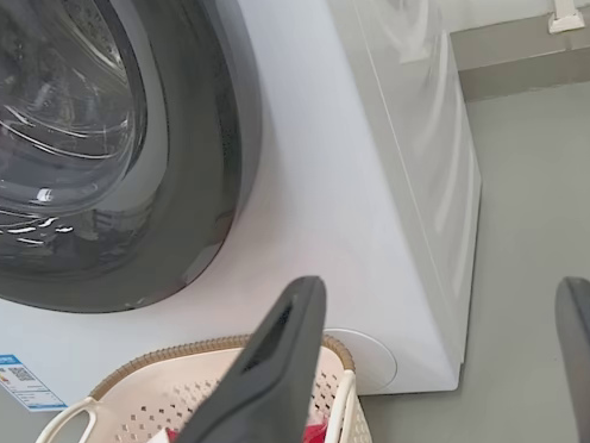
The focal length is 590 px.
Q: Compare the depth of the point at [110, 185] and the point at [130, 44]; which is closer to the camera?
A: Going with the point at [130, 44].
Q: Given the point at [146, 435] and the point at [36, 0], return the one closer to the camera.
A: Looks like the point at [36, 0].
Q: How far does the point at [485, 43] lie from the point of view of this shot?
A: It's roughly 115.3cm from the lens.
Q: Is it more than 30cm from the camera to the point at [547, 412]?
A: Yep.
Q: Along the viewing direction, how far away is the point at [43, 145]?
A: About 60.8cm.
Q: Judging from the image, how far is the point at [146, 435] from the point at [130, 44]?
A: Just about 40.9cm.
